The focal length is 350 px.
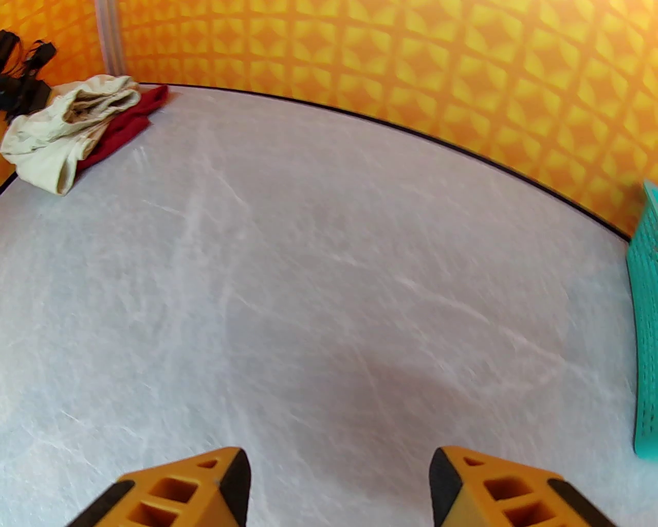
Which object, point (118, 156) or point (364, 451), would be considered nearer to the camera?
point (364, 451)

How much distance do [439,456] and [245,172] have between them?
34.3 centimetres

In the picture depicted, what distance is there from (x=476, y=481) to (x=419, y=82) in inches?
17.26

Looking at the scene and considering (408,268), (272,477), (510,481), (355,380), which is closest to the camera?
(510,481)

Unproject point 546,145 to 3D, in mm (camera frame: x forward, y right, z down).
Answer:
(355, 280, -177)

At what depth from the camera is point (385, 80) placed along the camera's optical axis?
39.1 cm

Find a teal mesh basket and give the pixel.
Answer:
(645, 330)

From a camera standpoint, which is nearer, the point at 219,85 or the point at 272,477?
the point at 272,477

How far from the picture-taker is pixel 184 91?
496 millimetres

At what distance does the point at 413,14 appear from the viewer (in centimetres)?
30.5

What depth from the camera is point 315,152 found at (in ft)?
1.259

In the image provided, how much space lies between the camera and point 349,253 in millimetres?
299

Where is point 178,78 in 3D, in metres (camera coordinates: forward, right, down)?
(0.494, -0.278, -0.368)

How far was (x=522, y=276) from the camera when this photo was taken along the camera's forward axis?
0.301 meters

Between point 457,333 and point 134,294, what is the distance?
10.61 inches

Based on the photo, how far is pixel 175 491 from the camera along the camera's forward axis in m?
0.068

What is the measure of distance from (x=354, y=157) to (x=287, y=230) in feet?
0.462

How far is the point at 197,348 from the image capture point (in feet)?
0.775
